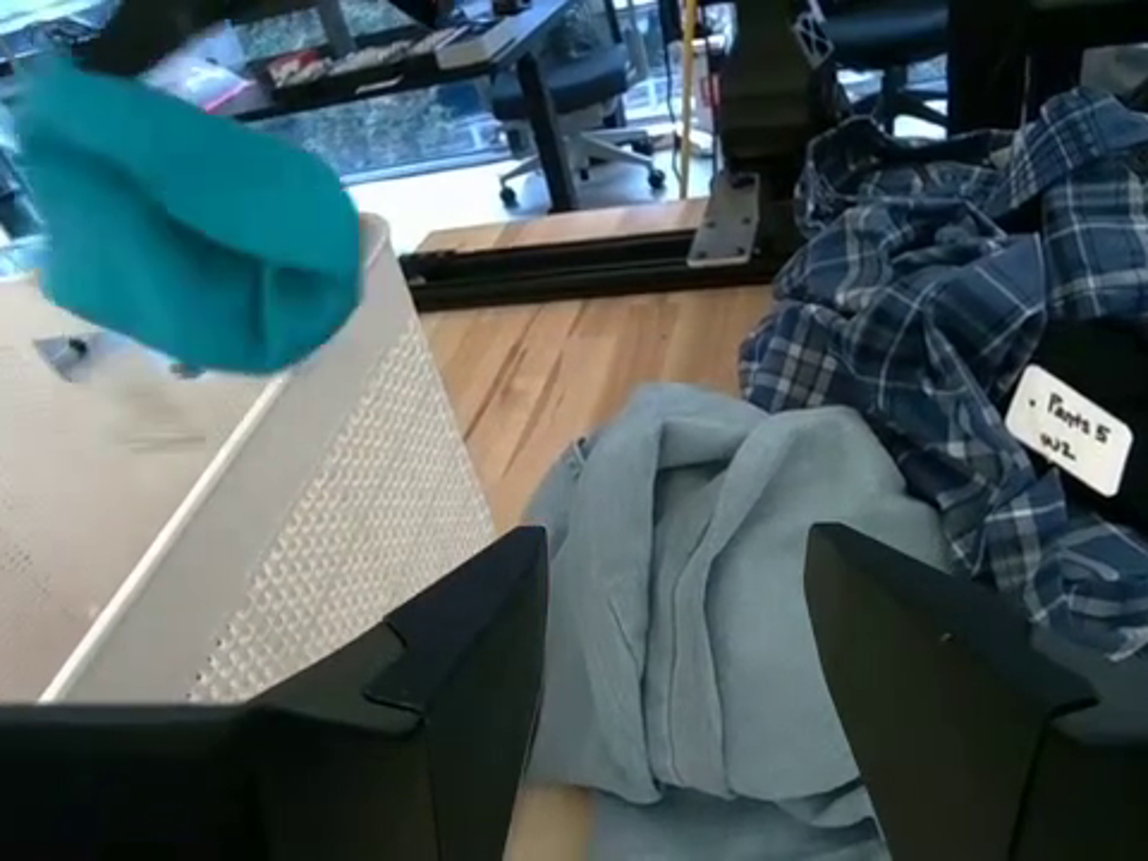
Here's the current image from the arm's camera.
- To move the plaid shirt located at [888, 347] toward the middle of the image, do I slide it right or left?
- left
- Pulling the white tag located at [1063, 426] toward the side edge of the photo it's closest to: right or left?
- right
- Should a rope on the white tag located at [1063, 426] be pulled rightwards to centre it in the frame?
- no
